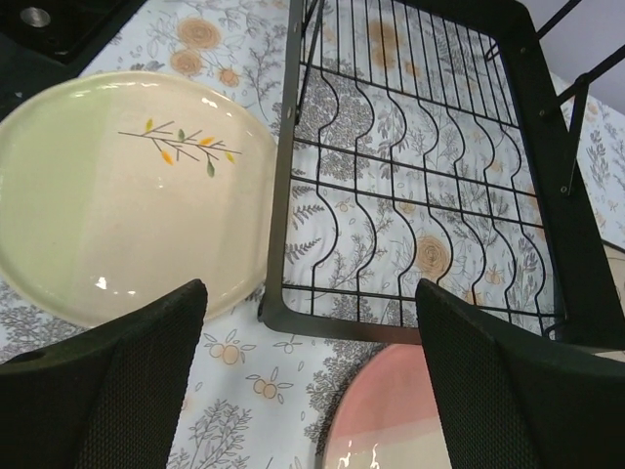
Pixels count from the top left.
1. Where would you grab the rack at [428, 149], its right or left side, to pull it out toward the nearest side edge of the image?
right
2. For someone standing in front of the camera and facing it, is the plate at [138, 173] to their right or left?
right
